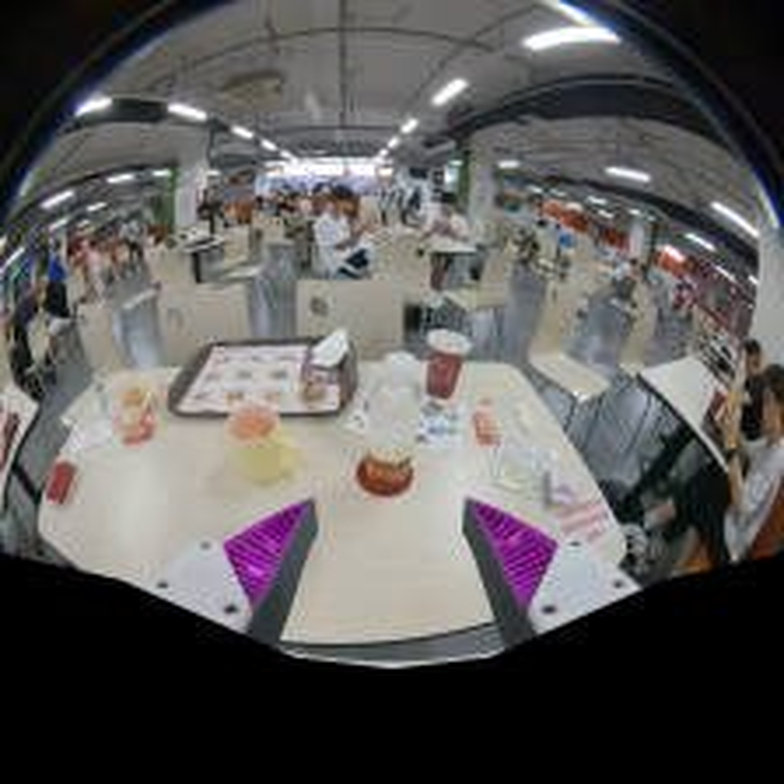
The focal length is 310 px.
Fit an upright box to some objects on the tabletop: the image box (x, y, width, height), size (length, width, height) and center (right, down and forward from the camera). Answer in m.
1. yellow mug: [228, 406, 73, 77]; [0.106, 0.096, 0.087]; [-0.207, 0.085, 0.437] m

